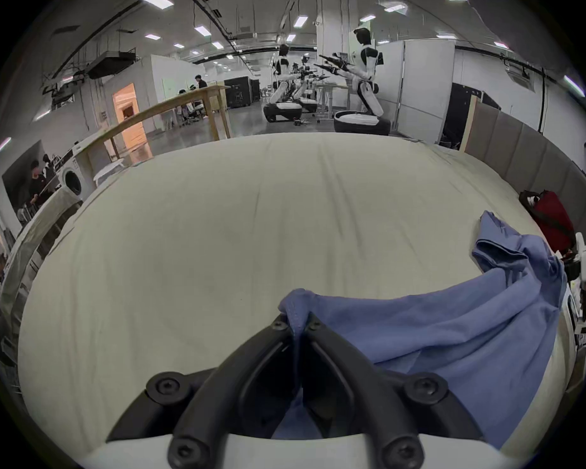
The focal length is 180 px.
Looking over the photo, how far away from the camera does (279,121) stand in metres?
2.927

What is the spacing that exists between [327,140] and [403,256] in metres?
0.475

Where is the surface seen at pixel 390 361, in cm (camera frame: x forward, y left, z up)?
(10.3, -7.5, -9.9)

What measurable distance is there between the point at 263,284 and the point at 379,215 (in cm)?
18.9

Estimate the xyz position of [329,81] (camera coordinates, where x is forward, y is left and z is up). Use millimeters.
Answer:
(2369, -629, 2685)

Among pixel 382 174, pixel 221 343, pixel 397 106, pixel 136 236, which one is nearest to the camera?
pixel 221 343

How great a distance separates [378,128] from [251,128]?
2.185m

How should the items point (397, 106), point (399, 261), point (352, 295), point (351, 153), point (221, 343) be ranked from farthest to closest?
point (397, 106) > point (351, 153) > point (399, 261) > point (352, 295) > point (221, 343)

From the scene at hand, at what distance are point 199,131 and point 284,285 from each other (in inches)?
190.27

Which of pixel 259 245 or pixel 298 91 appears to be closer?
pixel 259 245

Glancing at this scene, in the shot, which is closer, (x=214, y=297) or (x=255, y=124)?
(x=214, y=297)

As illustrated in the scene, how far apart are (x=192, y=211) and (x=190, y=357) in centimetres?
22.3

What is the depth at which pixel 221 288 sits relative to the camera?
16.7cm

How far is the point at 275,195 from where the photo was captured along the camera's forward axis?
28.4 cm

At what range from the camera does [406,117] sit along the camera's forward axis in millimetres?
2094

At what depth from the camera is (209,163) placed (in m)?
0.423

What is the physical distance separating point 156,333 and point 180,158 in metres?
0.577

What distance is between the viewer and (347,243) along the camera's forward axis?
0.679ft

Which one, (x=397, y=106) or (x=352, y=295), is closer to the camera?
(x=352, y=295)

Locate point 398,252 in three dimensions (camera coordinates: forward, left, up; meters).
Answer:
(0.194, -0.128, -0.022)

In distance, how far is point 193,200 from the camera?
0.290m

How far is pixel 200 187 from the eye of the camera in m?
0.322

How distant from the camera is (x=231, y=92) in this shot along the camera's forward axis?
5293 millimetres
